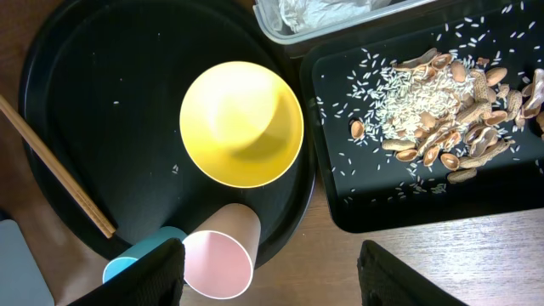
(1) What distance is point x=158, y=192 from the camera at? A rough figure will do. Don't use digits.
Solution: fourteen inches
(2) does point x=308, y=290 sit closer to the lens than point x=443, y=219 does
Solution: no
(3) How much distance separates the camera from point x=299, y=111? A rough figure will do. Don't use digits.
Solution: eleven inches
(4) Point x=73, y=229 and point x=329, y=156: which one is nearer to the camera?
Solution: point x=329, y=156
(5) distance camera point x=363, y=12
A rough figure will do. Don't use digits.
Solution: nine inches
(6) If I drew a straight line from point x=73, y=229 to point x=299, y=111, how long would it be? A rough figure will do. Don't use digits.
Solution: fourteen inches
